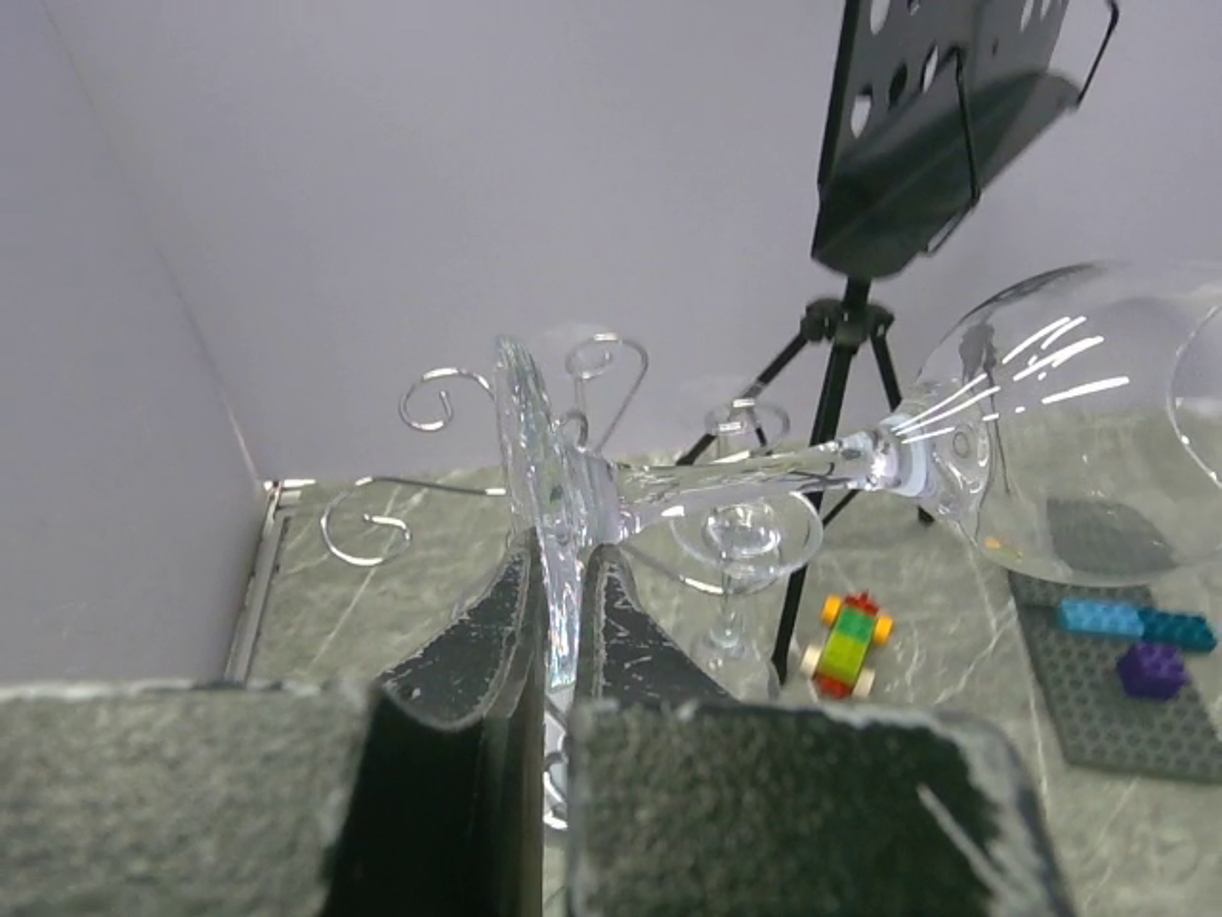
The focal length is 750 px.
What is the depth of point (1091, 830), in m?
0.581
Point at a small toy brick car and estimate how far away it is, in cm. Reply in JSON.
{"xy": [837, 669], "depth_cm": 64.1}
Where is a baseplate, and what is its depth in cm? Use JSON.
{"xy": [1110, 730], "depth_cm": 62.2}
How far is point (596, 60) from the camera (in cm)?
61.9
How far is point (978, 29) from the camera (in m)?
0.425
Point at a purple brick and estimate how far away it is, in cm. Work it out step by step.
Position in the image: (1152, 673)
Edge pixels: (1152, 642), (1152, 698)
Size in the image = 698 − 642 = 56 px
Actual size ≈ 4.6 cm
Depth = focal length × actual size / size in the image = 750 × 4.6 / 56 = 61.6 cm
